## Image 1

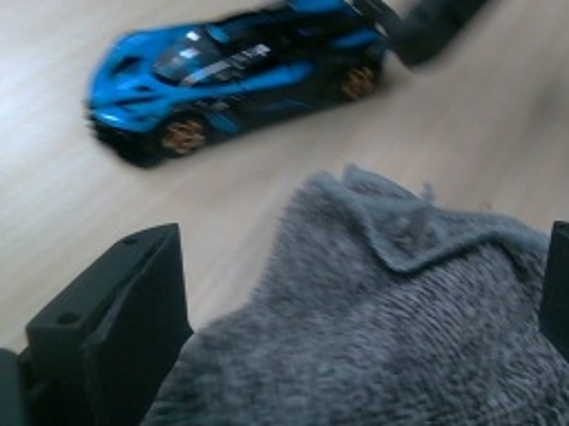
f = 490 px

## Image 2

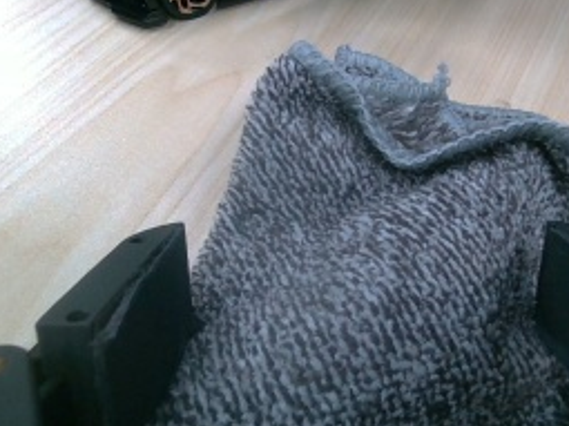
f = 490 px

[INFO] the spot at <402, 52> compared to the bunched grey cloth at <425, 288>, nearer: bunched grey cloth at <425, 288>
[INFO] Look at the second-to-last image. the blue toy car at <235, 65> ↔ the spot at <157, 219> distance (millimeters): 76
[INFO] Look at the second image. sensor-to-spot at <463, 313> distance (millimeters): 86
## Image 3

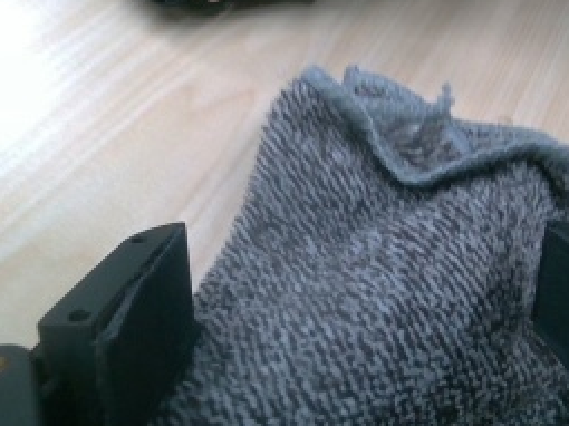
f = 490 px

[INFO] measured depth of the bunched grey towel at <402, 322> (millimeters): 90
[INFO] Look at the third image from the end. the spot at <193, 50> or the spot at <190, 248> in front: spot at <190, 248>
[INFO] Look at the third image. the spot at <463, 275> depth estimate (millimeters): 95
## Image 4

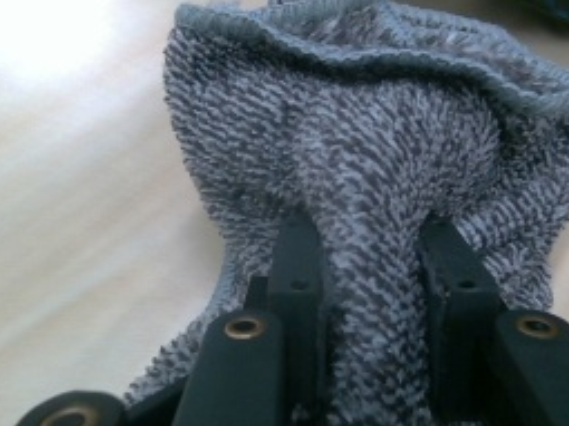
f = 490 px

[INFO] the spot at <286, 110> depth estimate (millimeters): 101
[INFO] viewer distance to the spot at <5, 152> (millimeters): 161
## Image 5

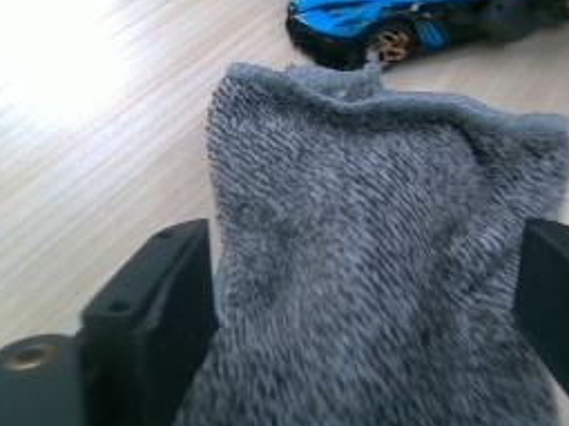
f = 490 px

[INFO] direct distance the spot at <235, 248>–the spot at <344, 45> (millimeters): 106
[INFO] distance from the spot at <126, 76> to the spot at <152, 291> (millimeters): 154
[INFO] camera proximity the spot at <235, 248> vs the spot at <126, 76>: spot at <235, 248>
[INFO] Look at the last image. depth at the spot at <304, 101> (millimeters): 162
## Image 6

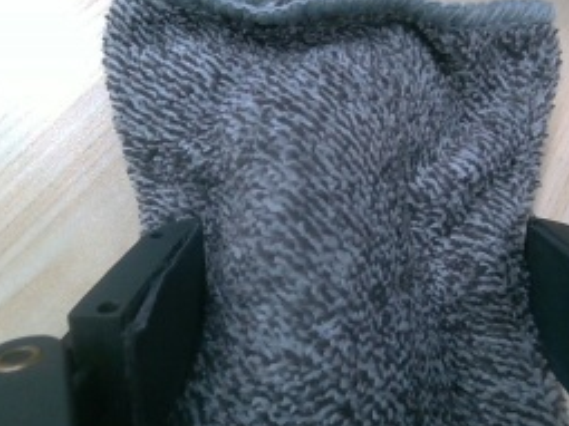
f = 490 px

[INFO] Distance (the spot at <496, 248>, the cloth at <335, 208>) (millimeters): 34
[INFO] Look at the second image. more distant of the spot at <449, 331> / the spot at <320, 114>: spot at <320, 114>
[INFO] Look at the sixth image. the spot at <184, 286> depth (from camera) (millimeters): 84
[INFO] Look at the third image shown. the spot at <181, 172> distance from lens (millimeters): 162
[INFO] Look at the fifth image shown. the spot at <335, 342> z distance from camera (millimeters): 97
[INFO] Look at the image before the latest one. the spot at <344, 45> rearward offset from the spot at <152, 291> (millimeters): 118
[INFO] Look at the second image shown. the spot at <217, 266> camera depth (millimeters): 105
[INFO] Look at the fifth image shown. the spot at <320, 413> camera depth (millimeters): 89
